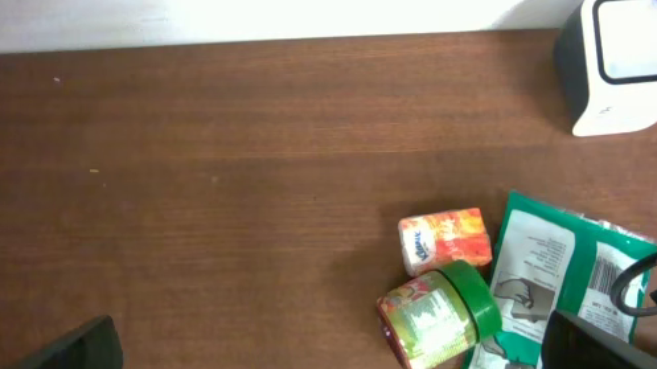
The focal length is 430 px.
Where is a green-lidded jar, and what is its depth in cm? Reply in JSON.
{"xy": [440, 312], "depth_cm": 32.7}
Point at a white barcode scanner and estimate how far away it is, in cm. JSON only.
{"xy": [616, 52], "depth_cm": 39.8}
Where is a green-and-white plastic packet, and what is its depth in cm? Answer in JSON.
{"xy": [563, 253], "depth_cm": 40.4}
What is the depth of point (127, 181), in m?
0.439
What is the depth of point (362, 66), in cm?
48.3
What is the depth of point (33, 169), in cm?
44.5
